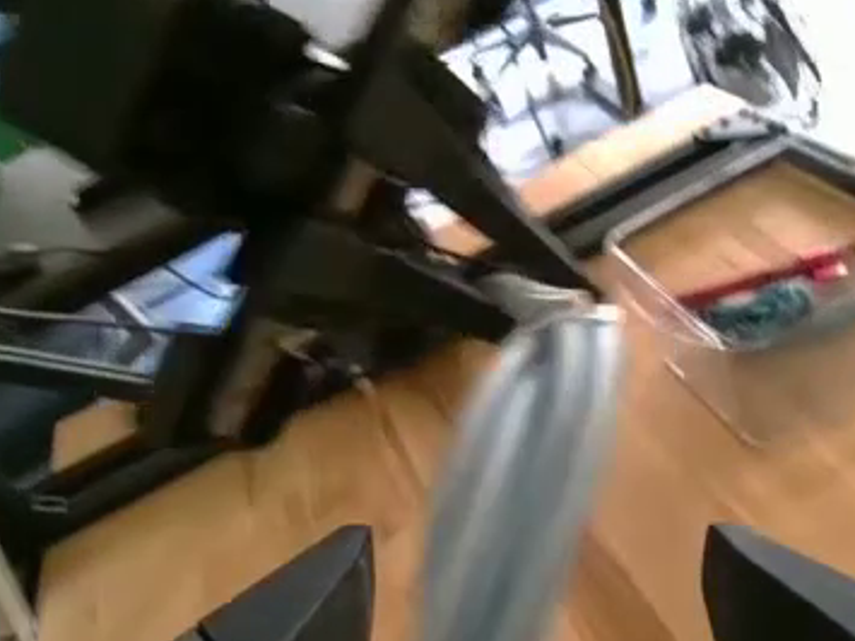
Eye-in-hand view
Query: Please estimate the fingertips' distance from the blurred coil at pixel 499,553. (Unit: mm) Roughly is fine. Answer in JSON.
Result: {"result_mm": 24}
